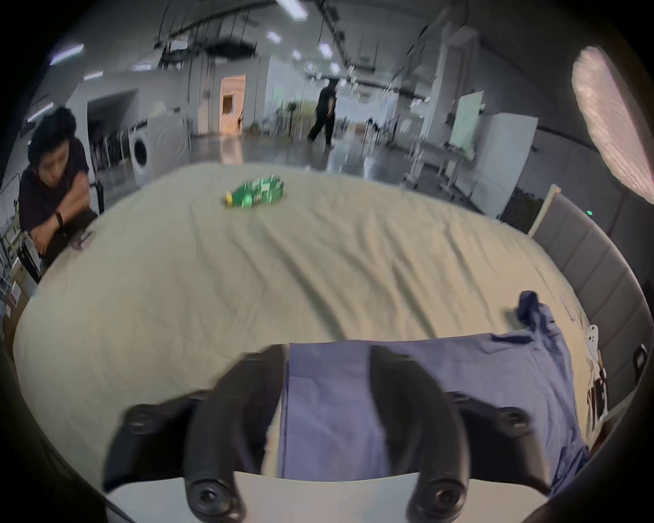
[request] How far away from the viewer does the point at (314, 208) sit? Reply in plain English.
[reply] Looking through the camera, the point at (314, 208) is about 0.458 m away.
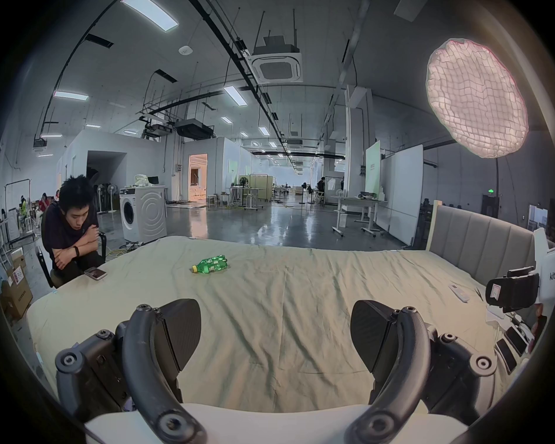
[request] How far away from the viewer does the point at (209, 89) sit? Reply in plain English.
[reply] Looking through the camera, the point at (209, 89) is about 4.144 m away.
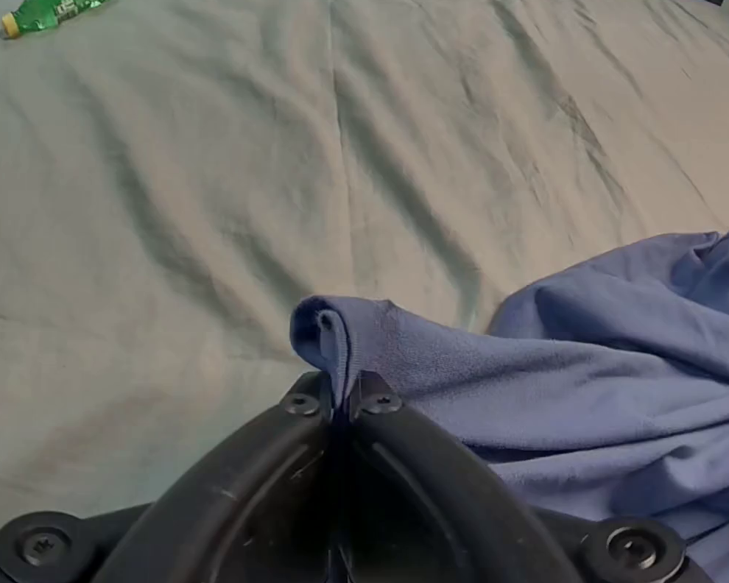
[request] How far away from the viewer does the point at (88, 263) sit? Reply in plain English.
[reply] Looking through the camera, the point at (88, 263) is about 0.196 m away.
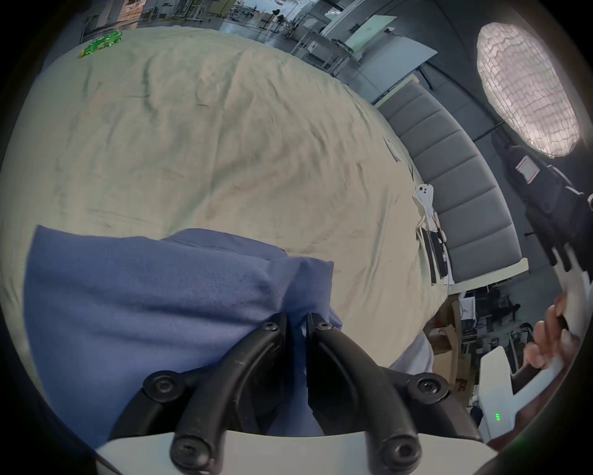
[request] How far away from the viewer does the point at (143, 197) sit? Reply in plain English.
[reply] Looking through the camera, the point at (143, 197) is about 0.105 m away.
